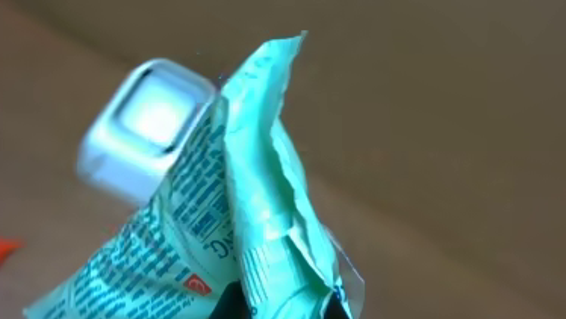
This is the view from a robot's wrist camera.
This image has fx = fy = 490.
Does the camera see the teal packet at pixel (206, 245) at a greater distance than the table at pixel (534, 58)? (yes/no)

No.

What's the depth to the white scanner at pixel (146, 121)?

0.491 m.

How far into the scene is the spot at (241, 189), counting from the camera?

0.089 m.

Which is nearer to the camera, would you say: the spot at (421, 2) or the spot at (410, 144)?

The spot at (421, 2).

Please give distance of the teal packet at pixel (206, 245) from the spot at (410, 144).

0.468 m.

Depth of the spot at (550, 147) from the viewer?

0.478 m.

